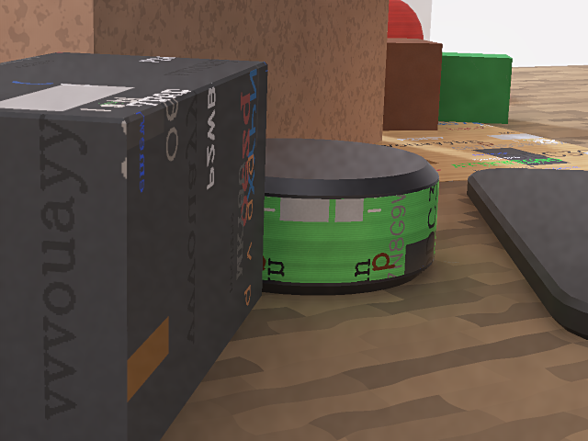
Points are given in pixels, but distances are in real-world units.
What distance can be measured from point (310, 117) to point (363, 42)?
79mm

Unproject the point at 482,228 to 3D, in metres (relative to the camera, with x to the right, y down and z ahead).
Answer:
(0.072, 0.003, 0.423)

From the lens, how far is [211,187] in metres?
0.254

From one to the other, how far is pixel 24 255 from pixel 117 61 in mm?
110

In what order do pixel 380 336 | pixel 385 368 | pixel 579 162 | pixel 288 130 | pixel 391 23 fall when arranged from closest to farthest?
pixel 385 368
pixel 380 336
pixel 288 130
pixel 579 162
pixel 391 23

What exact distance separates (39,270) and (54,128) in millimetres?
26

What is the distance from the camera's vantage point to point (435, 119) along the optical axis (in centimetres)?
67.2

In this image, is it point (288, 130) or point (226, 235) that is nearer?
point (226, 235)

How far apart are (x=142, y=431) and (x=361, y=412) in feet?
0.178

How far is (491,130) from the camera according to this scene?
679 millimetres

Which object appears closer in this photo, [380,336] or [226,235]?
[226,235]

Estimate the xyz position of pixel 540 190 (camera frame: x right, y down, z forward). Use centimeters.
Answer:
(9.9, -1.2, 44.7)

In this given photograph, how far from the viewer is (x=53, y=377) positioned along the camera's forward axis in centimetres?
20.2

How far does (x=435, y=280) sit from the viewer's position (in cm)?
34.9

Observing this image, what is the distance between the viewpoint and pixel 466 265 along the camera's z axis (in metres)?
0.369

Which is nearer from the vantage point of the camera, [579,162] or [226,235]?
[226,235]

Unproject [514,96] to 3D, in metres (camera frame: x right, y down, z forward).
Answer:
(0.172, -0.096, 0.869)

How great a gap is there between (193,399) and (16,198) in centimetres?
7.3

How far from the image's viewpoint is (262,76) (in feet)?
0.996

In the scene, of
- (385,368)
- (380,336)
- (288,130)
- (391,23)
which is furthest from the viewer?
(391,23)

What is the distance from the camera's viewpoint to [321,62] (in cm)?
52.3

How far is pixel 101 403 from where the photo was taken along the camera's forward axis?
0.202 metres

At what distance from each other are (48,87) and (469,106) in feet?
1.667
